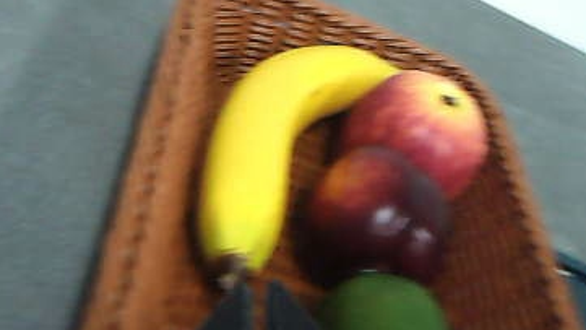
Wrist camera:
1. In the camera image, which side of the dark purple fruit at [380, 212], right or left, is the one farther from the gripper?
right
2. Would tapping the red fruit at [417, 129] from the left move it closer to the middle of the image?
no
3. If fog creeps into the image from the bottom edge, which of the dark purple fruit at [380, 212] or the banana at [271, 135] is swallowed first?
the dark purple fruit
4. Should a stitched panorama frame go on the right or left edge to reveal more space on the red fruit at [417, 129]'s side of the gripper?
right
